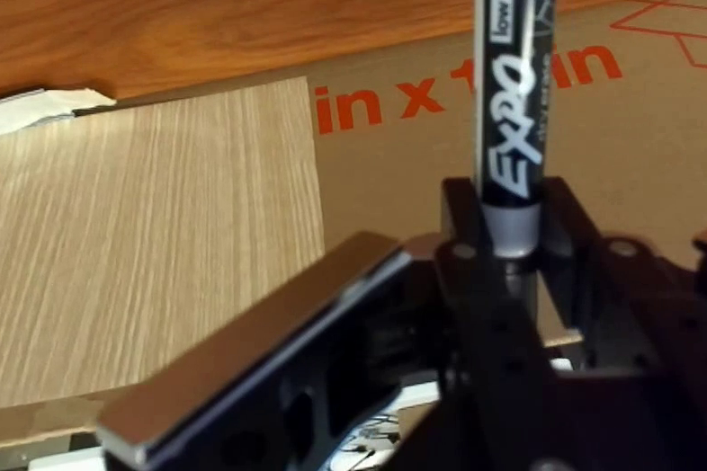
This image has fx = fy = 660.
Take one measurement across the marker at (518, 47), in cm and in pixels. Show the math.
Physical span ≈ 1.6 cm
Opposite edges: (475, 44), (550, 50)
Span in pixels = √((550 − 475)² + (50 − 44)²) = 75 px
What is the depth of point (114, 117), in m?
0.352
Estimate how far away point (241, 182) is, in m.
0.323
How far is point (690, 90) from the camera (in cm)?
31.3
